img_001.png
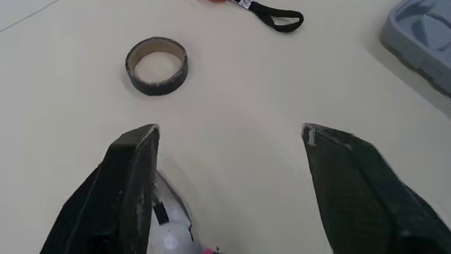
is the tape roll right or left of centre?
left
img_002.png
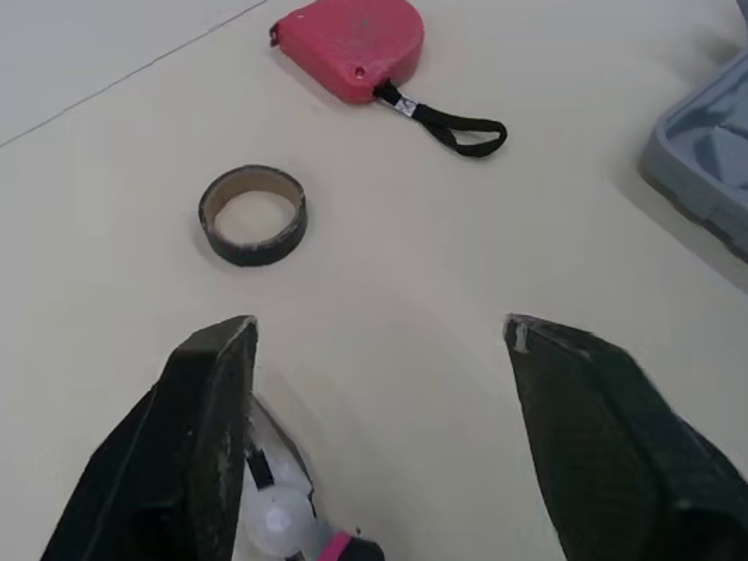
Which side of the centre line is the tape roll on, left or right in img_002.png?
left
